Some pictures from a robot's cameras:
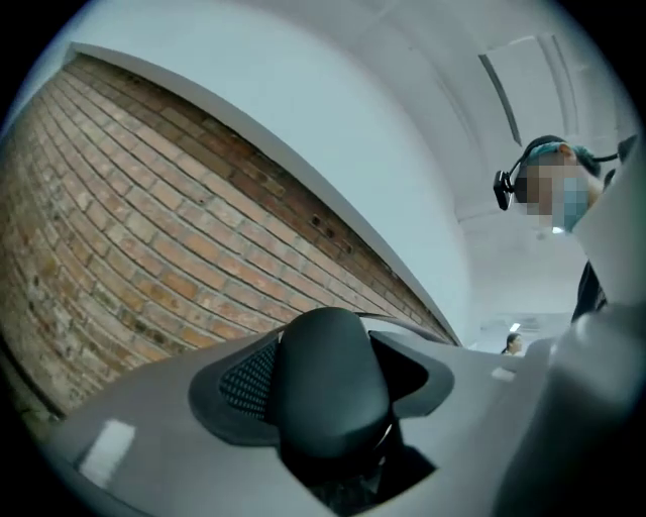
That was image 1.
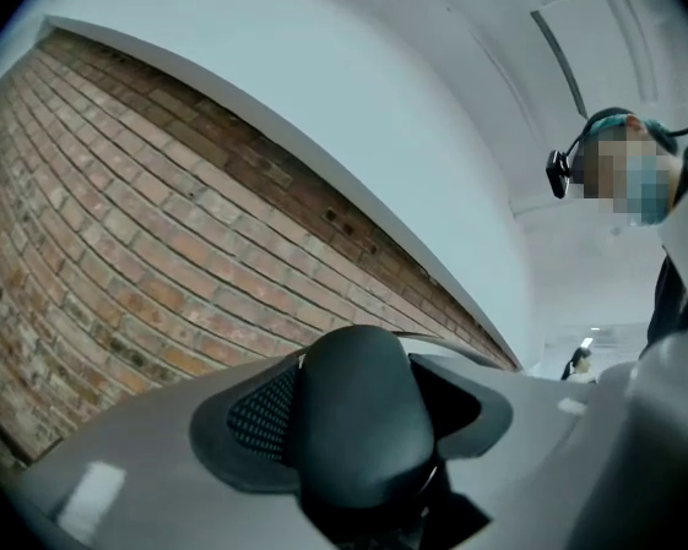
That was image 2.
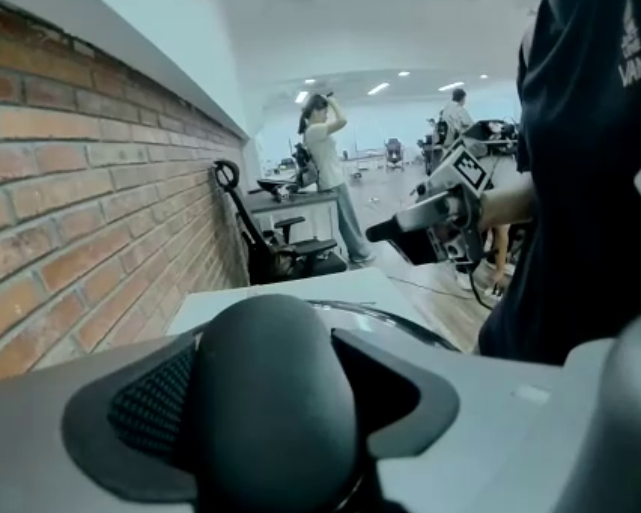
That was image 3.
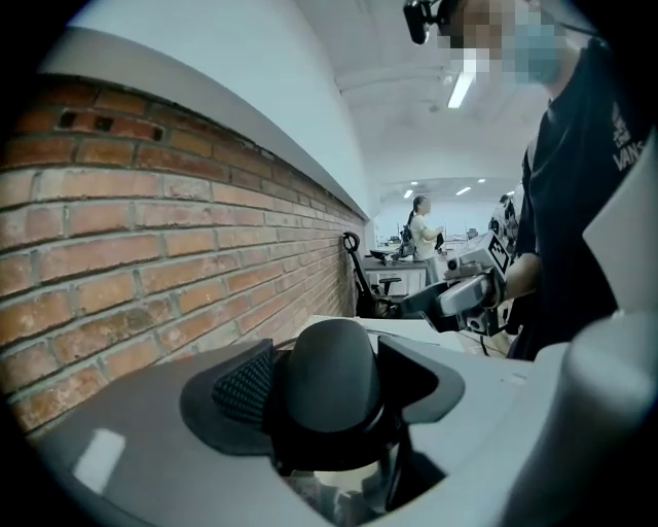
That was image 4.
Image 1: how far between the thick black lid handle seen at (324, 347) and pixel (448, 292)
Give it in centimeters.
Roughly 146.1 centimeters.
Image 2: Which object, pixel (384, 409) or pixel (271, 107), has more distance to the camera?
Pixel (271, 107).
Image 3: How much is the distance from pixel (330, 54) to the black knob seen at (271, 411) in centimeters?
Roughly 347.1 centimeters.
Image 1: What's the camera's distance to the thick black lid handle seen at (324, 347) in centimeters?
Roughly 8.9 centimeters.
